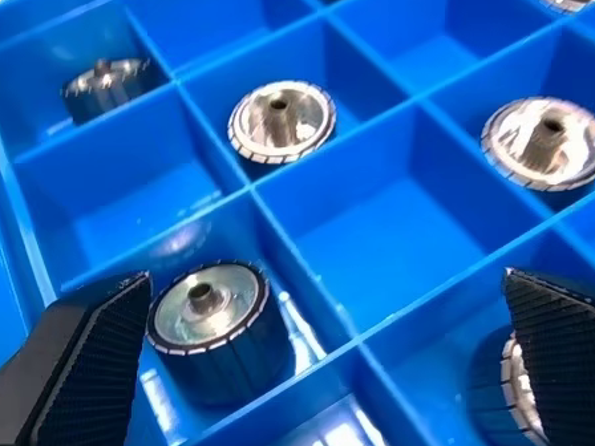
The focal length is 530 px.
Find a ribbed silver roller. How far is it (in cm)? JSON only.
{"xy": [217, 332], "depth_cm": 12.5}
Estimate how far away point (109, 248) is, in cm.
17.4
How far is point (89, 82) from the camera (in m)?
0.183
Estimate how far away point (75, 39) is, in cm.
18.5
